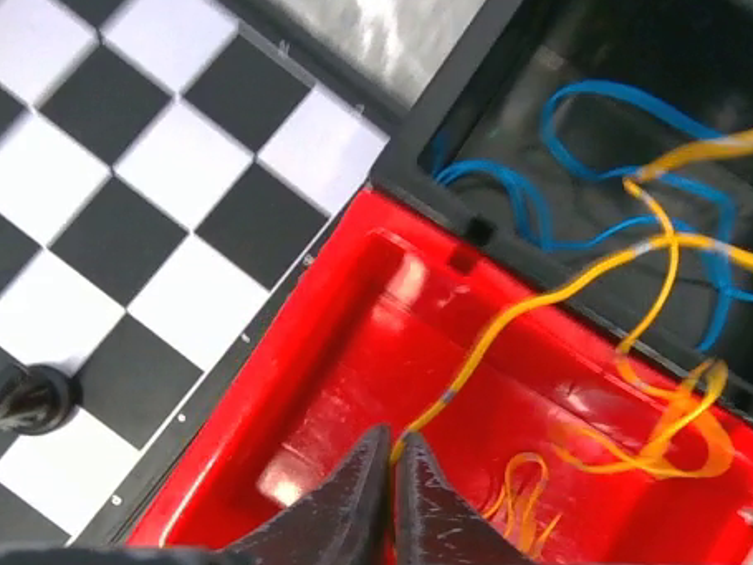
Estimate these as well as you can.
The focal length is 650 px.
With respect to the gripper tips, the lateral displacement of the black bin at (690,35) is 94 mm to the right.
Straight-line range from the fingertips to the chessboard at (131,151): 158 mm.
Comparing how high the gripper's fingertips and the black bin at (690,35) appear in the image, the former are lower.
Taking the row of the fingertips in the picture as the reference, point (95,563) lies below it.
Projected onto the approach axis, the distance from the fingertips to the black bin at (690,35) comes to 142 mm.
